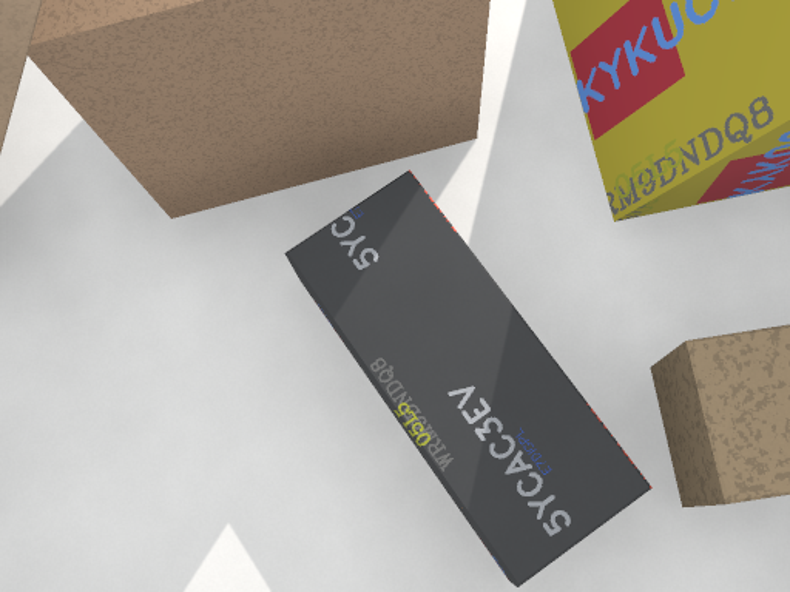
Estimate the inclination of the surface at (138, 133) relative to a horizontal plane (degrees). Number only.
90

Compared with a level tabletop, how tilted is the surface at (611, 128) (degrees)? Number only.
59

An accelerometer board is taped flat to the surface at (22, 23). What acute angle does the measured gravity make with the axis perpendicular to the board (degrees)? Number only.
90

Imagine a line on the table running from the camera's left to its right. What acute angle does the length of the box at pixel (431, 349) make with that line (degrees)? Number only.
55

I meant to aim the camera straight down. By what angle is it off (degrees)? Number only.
15

